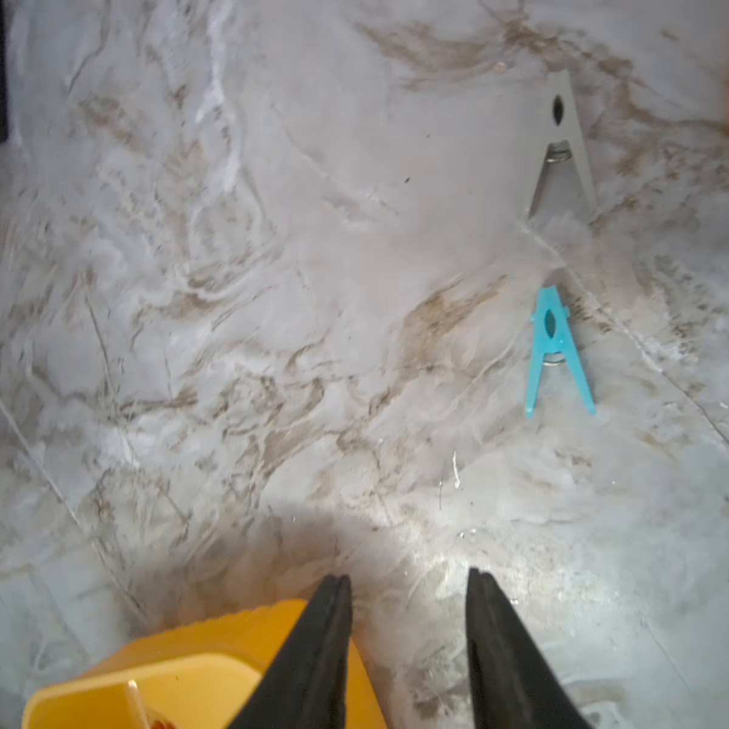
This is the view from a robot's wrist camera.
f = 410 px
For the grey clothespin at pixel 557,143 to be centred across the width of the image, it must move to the left.
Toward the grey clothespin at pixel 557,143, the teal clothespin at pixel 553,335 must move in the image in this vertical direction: up.
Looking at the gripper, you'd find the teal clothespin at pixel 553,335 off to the right in this shot.
